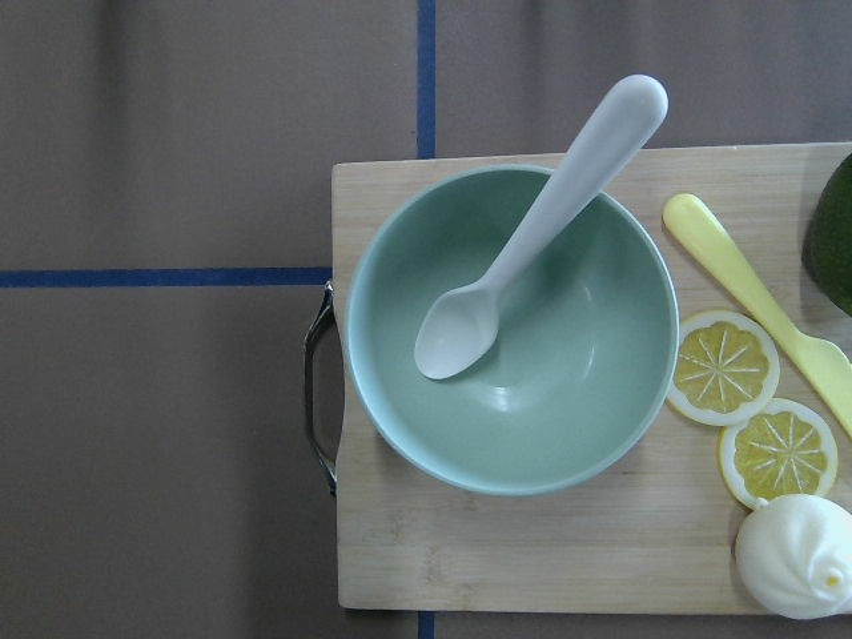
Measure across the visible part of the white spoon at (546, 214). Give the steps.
Real span ≈ 16.1 cm
Endpoints: (424, 374), (652, 77)
Span in the image = √((652 - 424)² + (374 - 77)²) = 374 px
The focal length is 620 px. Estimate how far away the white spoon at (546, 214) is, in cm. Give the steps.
Distance from the camera = focal length × real span / span in the image = 620 × 16.1 / 374 = 26.7 cm
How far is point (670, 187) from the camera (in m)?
0.32
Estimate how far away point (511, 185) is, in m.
0.27
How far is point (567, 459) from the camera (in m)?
0.26
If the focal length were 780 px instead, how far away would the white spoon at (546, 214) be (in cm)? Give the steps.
Distance from the camera = focal length × real span / span in the image = 780 × 16.1 / 374 = 33.6 cm
